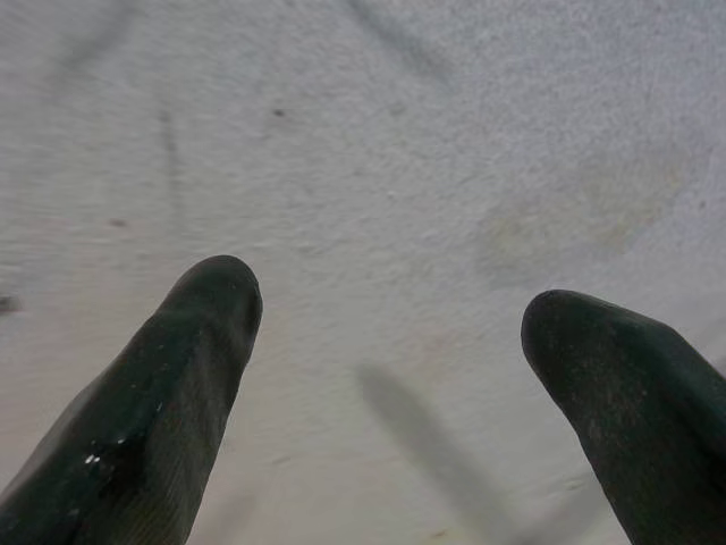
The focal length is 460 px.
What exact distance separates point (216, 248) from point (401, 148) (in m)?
0.059

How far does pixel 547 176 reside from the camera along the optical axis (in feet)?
0.454

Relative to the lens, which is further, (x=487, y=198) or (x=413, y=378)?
(x=413, y=378)

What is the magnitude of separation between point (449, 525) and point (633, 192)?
19.5cm

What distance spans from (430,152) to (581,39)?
0.047 m

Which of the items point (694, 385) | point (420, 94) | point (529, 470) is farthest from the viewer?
point (529, 470)

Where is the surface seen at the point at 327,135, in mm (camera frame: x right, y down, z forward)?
(-10, -35, 119)

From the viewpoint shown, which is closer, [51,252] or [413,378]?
[51,252]

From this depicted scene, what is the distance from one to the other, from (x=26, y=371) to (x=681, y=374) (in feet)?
0.559

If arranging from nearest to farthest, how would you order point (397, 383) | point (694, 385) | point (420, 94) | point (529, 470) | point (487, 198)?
point (694, 385), point (420, 94), point (487, 198), point (397, 383), point (529, 470)

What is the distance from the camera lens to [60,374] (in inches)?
5.73

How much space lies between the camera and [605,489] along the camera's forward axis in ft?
0.258

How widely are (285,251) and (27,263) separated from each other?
68 millimetres

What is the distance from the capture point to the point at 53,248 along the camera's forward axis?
122 mm

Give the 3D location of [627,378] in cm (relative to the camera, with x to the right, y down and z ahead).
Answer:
(4.1, 1.7, 7.1)

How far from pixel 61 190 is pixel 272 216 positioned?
5.2 cm

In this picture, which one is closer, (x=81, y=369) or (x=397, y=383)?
(x=81, y=369)

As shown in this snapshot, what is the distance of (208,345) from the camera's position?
7.4 centimetres

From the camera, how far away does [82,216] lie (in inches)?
4.66

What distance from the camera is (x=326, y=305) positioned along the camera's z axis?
151 mm

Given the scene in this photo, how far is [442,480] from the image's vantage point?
0.729ft

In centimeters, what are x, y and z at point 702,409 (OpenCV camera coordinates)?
(4.4, 1.8, 6.0)

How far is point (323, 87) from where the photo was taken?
11.2cm
